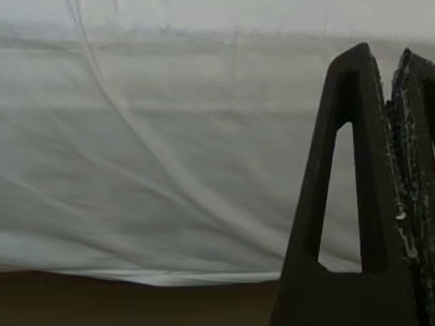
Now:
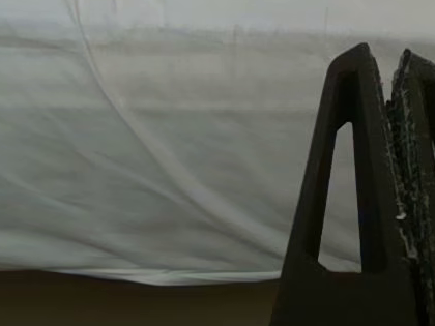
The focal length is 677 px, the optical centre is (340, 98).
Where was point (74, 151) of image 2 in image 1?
[75, 152]
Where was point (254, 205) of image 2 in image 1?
[254, 205]
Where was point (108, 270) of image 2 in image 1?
[109, 271]
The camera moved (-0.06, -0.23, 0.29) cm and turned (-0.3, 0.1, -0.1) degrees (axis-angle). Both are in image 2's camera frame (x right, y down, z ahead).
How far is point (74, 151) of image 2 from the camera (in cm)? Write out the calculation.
Same point in image 1: (75, 152)
Lens distortion: small
Corrected for the turn = (75, 152) rotated by (0.3, -0.1, 0.1) degrees = (74, 148)
Parallax in y = 148 - 151 = -3 px, too small to triangulate
Depth by eye ≈ 49.0 cm
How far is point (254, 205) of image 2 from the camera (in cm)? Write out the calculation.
Same point in image 1: (254, 205)
Lens distortion: small
Corrected for the turn = (254, 205) rotated by (0.3, -0.1, 0.1) degrees = (253, 201)
Parallax in y = 201 - 205 = -4 px, too small to triangulate
Depth by eye ≈ 51.2 cm
